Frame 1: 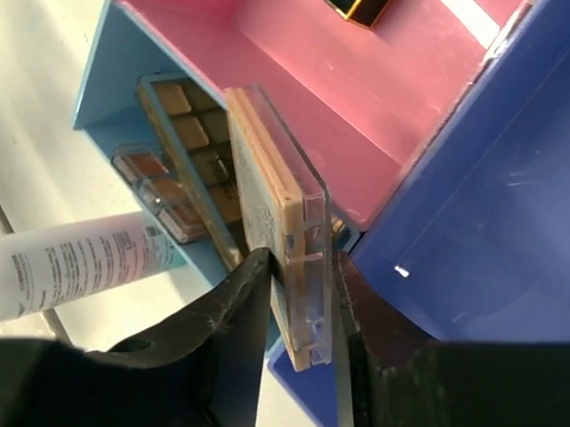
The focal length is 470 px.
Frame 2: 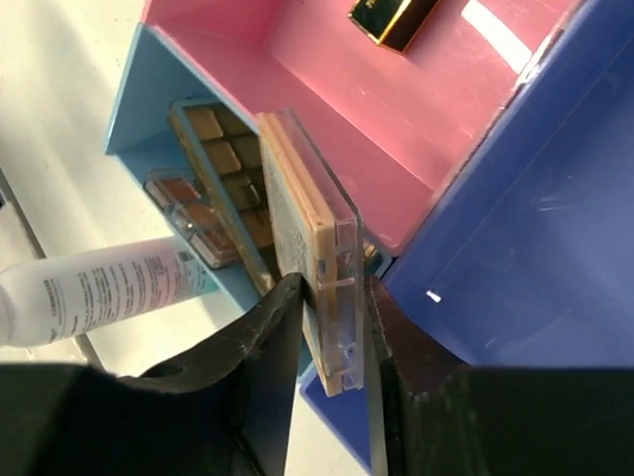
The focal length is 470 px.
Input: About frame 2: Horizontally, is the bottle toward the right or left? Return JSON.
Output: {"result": "left"}
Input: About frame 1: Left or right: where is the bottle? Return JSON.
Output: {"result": "left"}
